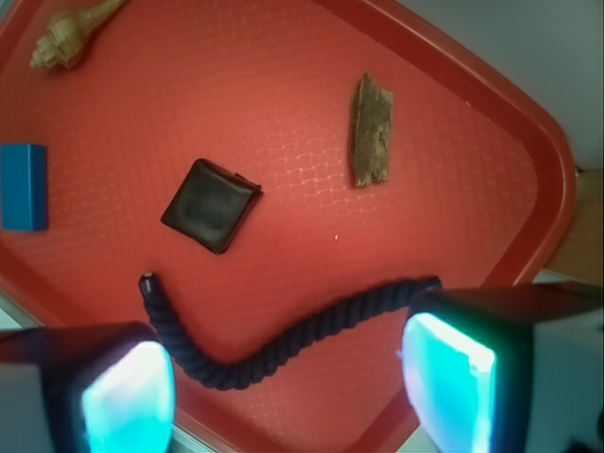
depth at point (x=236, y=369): 22.0 centimeters.
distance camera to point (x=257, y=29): 20.9 centimeters.
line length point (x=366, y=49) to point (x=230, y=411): 27.5 centimeters.
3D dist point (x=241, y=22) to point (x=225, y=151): 9.1 centimeters.
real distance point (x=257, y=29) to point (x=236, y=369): 23.9 centimeters.
